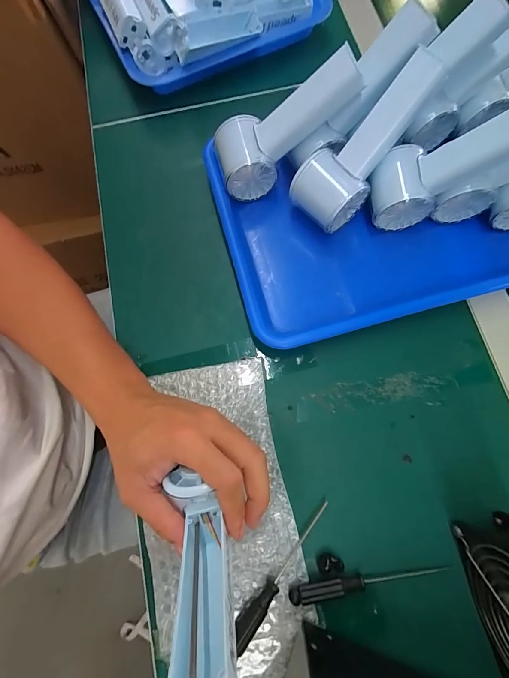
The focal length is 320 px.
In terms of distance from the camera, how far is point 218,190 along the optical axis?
1.079 ft

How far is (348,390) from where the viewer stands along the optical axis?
0.988 feet

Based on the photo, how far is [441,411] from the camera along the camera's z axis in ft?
0.962

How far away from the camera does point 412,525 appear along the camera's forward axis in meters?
0.270

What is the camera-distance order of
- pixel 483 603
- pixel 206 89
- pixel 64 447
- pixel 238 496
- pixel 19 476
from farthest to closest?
1. pixel 206 89
2. pixel 64 447
3. pixel 19 476
4. pixel 483 603
5. pixel 238 496

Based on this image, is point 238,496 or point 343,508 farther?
point 343,508

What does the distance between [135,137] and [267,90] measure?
0.565 ft

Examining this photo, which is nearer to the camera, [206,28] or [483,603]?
[483,603]

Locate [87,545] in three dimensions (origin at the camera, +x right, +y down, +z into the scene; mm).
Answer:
(-217, 269, 419)

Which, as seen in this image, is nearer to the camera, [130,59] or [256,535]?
[256,535]

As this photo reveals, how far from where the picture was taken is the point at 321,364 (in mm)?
307

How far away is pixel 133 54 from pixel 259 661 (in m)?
0.611

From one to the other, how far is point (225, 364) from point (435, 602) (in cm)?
26.2

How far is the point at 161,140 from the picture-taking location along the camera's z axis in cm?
39.7

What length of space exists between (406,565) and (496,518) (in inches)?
3.31

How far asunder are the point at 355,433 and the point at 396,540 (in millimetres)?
90

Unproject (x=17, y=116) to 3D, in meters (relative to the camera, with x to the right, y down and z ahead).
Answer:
(-0.360, -0.338, 0.489)

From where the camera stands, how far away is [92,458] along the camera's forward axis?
1.288ft

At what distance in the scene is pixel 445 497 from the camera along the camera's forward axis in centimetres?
27.4

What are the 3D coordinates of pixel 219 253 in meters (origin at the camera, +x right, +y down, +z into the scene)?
(-0.037, -0.092, 0.345)

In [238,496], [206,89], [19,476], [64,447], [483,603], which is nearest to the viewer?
[238,496]

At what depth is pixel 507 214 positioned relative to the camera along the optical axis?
311 millimetres

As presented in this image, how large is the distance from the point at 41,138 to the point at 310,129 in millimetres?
473
